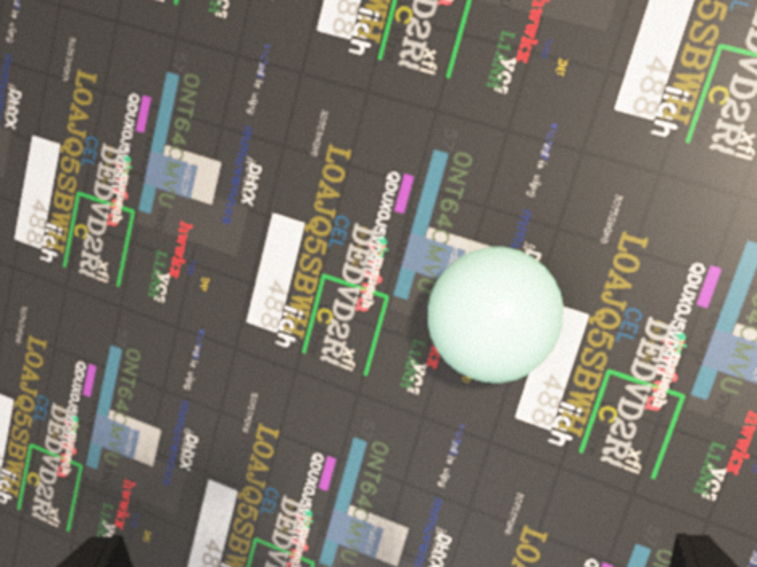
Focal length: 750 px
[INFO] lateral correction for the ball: Right.
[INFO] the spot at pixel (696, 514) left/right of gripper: Right.
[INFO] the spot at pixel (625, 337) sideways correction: Right: 10.0cm.
